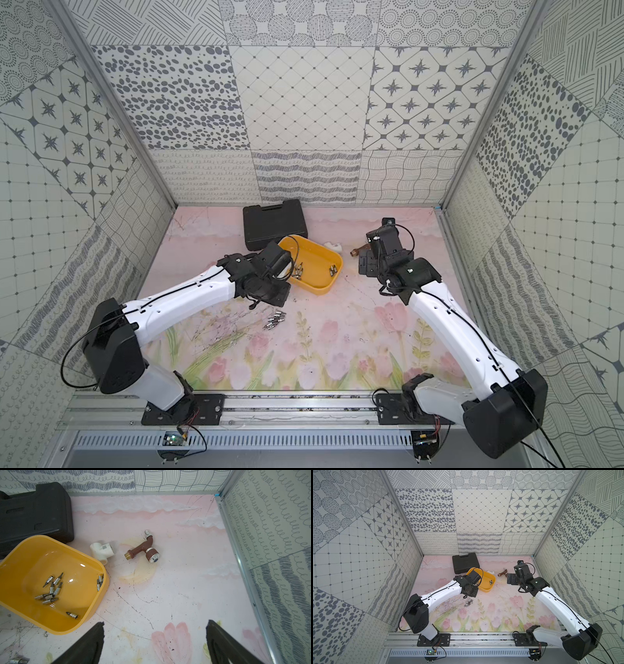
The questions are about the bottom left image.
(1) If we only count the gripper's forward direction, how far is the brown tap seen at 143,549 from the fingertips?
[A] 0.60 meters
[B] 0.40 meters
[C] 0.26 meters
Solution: [C]
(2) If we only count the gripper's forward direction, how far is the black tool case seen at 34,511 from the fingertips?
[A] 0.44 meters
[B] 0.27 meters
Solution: [B]
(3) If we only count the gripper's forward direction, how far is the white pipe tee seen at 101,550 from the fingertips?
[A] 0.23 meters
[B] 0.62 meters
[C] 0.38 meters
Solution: [A]
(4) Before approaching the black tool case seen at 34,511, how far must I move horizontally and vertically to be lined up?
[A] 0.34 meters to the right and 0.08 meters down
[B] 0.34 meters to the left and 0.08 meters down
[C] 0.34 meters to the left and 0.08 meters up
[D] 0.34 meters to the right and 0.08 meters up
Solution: [C]
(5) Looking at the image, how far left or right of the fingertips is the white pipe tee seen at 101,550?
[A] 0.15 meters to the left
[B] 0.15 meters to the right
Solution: [A]
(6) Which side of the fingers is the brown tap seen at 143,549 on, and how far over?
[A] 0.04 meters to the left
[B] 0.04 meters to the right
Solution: [A]
